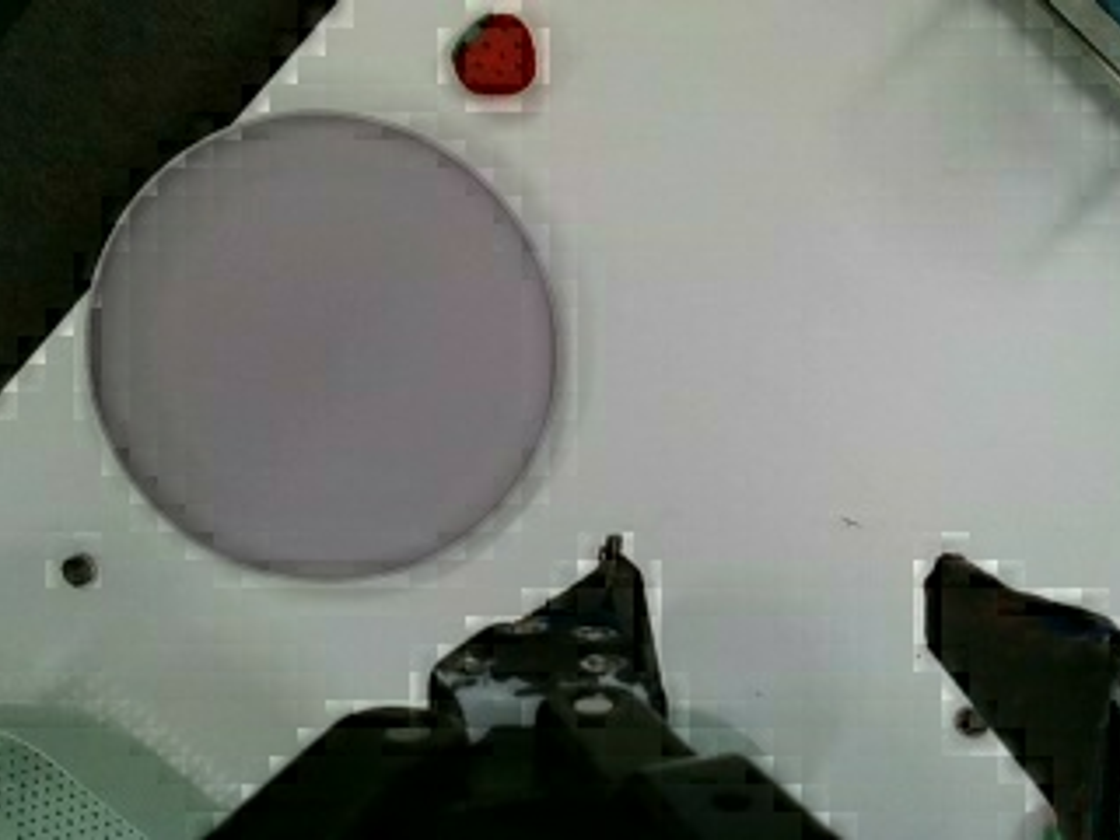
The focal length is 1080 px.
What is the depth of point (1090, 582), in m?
0.57
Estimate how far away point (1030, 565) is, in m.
0.57
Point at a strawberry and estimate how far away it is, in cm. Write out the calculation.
Position in the image: (495, 57)
Endpoints: (453, 54), (533, 54)
Apparent span = 533 - 453 = 80 px
True span: about 4.1 cm
Distance from the camera = focal length * true span / apparent span = 1080 * 4.1 / 80 = 55.4 cm
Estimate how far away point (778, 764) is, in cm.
55.9
